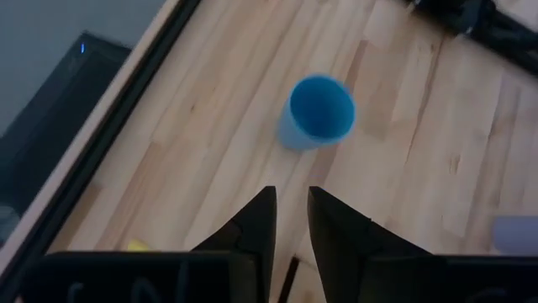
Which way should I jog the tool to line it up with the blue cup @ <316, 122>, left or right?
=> Right
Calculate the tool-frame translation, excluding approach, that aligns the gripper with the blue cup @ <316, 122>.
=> Right: 52mm, down: 33mm
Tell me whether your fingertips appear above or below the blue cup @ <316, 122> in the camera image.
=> Below
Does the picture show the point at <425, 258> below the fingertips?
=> Yes
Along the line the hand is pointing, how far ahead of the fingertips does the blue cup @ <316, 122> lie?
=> 277mm
